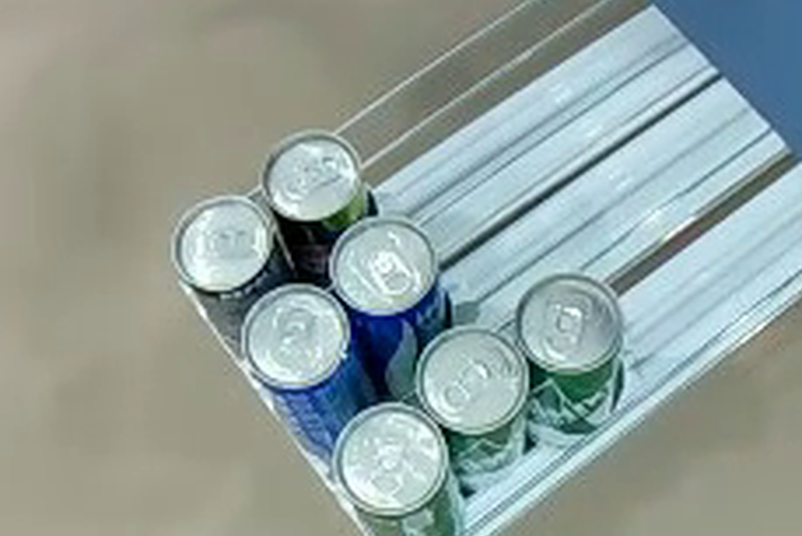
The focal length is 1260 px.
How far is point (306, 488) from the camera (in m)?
0.702
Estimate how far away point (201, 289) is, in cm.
60.9
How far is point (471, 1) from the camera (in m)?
0.805
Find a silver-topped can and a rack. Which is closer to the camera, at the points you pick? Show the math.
Silver-topped can: pixel (467, 369), depth ~ 57.8 cm
Rack: pixel (576, 141), depth ~ 76.8 cm
Comparison: 57.8 < 76.8
Closer: silver-topped can
